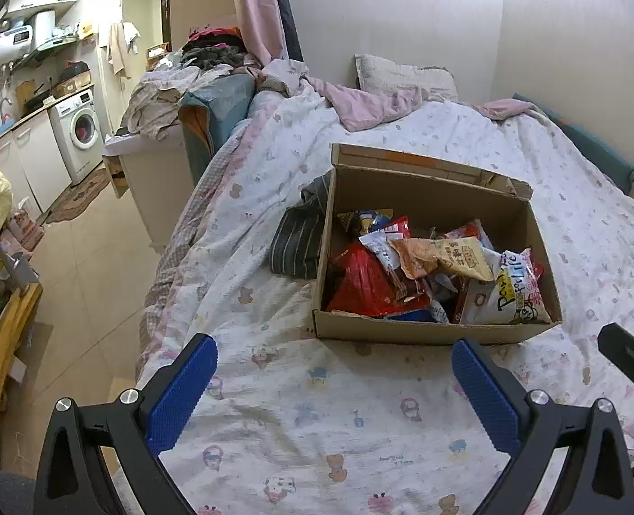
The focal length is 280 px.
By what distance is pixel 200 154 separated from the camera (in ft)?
1.620

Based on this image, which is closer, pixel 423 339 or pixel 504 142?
pixel 423 339

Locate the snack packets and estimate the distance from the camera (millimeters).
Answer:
[426,270], 239 millimeters

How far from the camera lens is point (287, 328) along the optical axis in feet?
1.020

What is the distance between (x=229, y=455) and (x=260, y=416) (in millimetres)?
54

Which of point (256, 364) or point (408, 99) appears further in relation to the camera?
point (408, 99)

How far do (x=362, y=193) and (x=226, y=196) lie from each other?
0.224 meters

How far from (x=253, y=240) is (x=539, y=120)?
4.317 ft

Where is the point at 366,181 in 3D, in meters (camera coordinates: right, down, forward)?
(0.060, -0.095, 0.331)

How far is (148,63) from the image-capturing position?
2335 mm

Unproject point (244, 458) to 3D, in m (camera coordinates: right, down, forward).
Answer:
(-0.072, 0.189, 0.206)

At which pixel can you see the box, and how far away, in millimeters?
(431, 329), 236 millimeters

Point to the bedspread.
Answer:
(314, 419)

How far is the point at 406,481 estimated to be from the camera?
18.3 centimetres

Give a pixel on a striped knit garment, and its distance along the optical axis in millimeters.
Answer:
(296,239), 376 millimeters

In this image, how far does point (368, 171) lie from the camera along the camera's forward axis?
1.043ft

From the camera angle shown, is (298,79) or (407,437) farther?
(298,79)

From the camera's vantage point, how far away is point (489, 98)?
1.427 m

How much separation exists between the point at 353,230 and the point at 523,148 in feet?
3.037

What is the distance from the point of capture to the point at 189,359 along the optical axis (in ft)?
0.291

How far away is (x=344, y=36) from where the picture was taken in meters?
1.229
